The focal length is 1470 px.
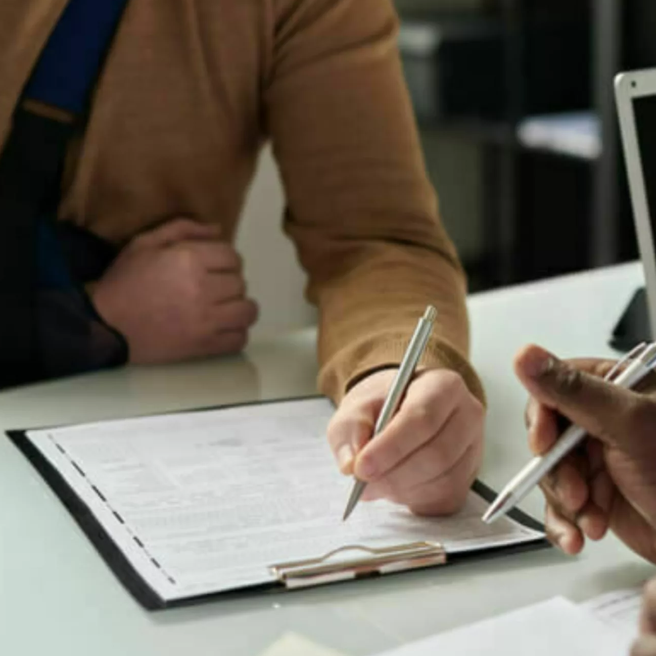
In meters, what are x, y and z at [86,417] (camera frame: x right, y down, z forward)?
(-0.18, 0.06, 1.08)

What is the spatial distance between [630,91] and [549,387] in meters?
0.31

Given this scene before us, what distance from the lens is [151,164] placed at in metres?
1.26

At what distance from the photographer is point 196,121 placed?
1.27m

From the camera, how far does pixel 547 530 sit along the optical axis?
2.67ft

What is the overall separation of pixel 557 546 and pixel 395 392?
0.14 m

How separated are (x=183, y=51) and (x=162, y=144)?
0.26 ft

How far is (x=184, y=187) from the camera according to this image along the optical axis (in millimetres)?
1287

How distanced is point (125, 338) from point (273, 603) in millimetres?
473

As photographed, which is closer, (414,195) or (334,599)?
(334,599)

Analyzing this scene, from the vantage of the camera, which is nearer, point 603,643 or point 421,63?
point 603,643

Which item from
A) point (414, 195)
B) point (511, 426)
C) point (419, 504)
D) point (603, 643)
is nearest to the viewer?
point (603, 643)

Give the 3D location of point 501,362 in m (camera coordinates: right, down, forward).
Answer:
(0.14, 0.03, 1.19)

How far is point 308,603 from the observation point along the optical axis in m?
0.76

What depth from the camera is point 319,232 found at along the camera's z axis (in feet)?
4.13

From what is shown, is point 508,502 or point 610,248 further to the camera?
point 610,248

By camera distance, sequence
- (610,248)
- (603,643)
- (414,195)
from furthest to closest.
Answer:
(610,248)
(414,195)
(603,643)

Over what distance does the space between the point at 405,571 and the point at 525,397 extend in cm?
34

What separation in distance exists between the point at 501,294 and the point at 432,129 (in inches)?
77.4

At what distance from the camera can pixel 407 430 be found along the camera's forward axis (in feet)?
2.76

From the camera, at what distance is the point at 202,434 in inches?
39.0

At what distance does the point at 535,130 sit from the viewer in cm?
311

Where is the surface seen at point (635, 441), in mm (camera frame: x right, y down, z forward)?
(157, 58, 744)
